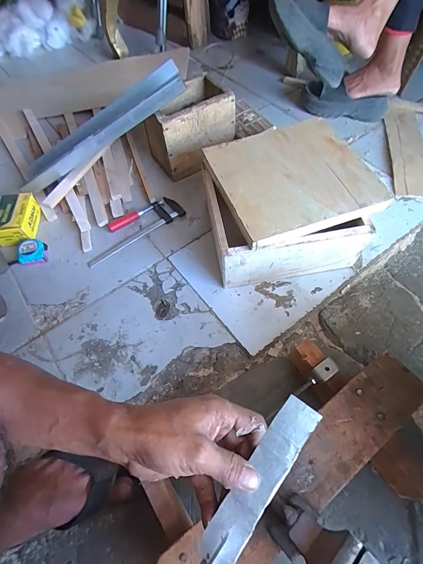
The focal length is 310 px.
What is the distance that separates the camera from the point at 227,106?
2.414 ft

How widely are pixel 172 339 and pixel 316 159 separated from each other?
17.93 inches

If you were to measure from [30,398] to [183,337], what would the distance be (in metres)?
0.326

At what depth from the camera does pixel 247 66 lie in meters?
1.144

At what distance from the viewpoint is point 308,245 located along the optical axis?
1.824ft

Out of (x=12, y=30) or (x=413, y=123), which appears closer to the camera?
(x=413, y=123)

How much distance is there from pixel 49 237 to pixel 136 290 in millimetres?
261

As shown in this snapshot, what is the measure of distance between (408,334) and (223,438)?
18.28 inches

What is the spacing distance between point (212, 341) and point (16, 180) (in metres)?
0.713

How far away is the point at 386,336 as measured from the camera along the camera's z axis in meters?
0.583

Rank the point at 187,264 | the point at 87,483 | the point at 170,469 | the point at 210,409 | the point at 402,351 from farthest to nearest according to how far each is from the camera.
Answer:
the point at 187,264
the point at 402,351
the point at 87,483
the point at 210,409
the point at 170,469

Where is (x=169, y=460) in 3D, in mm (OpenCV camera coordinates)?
(-33, 140, 241)

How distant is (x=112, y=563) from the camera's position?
43.7cm

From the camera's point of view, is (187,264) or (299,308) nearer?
(299,308)

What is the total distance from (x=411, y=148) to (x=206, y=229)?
0.592 metres

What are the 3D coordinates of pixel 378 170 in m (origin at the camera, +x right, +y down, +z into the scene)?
(0.427, -0.285, 0.780)

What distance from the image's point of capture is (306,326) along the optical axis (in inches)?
23.73

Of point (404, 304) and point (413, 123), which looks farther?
point (413, 123)

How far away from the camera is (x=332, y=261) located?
24.15 inches

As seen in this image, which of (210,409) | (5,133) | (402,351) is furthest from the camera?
(5,133)

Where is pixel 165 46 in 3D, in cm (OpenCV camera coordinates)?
(-17.8, -90.8, 117.4)

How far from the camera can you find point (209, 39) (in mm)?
1268

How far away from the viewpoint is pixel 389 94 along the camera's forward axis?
2.867ft
